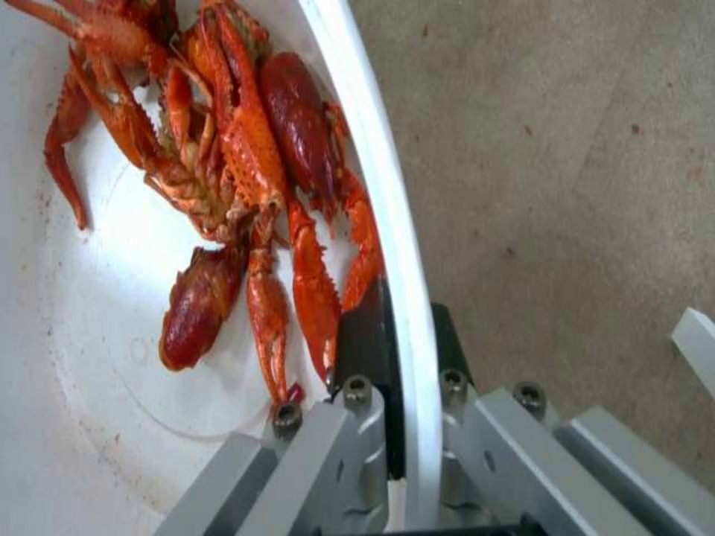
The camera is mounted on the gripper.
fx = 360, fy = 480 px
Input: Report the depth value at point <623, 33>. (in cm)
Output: 58.1 cm.
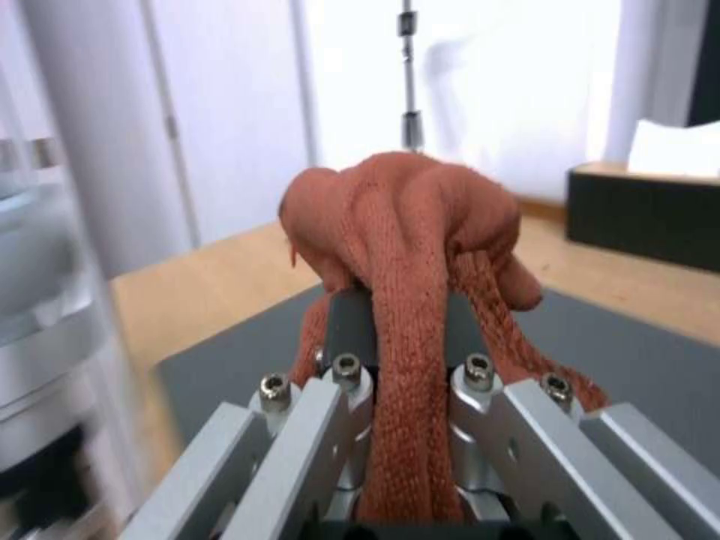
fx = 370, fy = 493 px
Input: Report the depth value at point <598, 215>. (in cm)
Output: 54.7 cm.
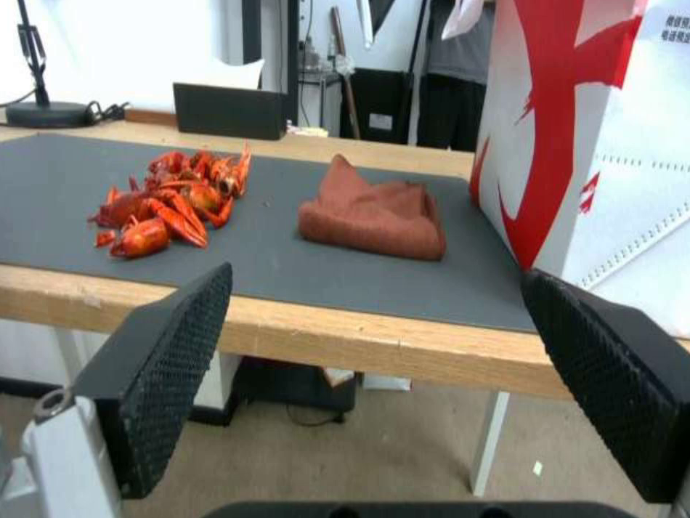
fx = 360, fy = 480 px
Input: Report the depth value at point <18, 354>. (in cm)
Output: 116.0 cm.
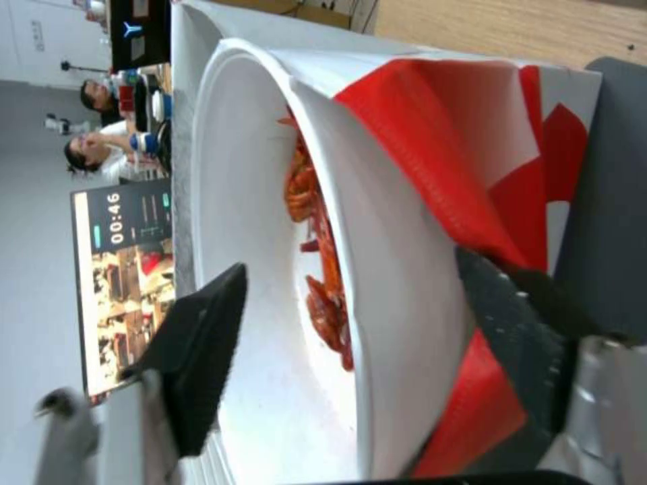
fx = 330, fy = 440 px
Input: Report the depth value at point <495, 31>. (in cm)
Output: 36.3 cm.
